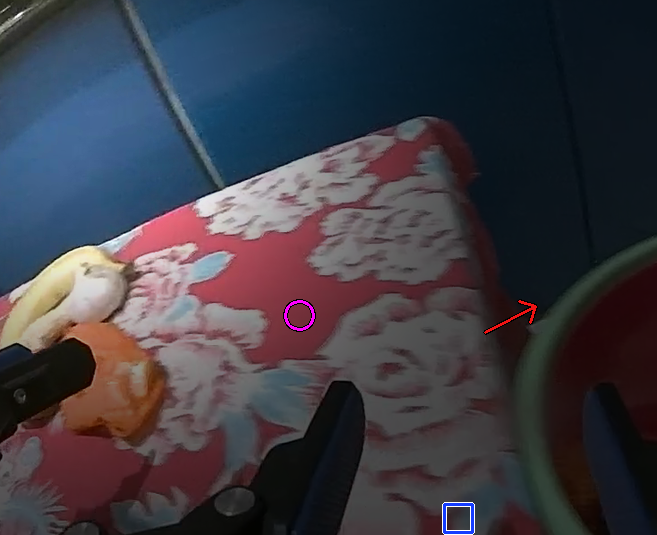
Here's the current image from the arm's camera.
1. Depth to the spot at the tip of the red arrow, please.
Maybe 0.878 m.
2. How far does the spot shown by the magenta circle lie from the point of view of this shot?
Maybe 0.326 m.
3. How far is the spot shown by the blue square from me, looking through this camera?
The camera is 0.194 m from the spot shown by the blue square.
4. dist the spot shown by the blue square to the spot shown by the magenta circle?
I get 0.162 m.
